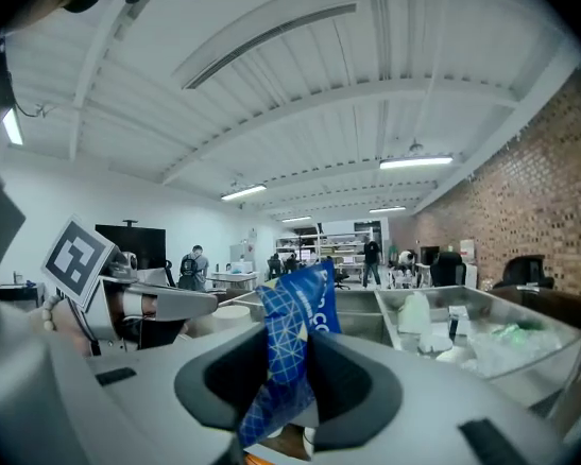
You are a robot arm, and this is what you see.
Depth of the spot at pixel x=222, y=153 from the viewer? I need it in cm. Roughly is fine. 243 cm
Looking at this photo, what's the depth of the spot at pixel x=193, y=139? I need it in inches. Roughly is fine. 78 in
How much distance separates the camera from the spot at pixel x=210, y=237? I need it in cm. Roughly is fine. 376 cm
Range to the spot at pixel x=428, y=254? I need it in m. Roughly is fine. 2.95 m
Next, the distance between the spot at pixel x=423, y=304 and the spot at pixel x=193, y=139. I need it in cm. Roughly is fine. 289 cm
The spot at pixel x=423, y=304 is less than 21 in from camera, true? yes
